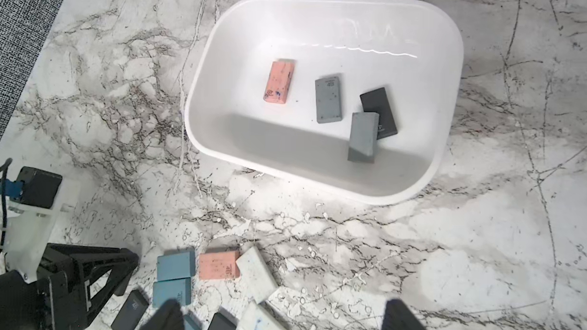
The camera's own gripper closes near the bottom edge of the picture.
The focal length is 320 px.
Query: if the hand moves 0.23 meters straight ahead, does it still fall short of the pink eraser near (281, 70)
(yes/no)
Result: yes
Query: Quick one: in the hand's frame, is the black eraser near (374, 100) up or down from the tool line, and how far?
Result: down by 0.023 meters
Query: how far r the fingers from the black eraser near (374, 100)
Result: ~0.256 meters
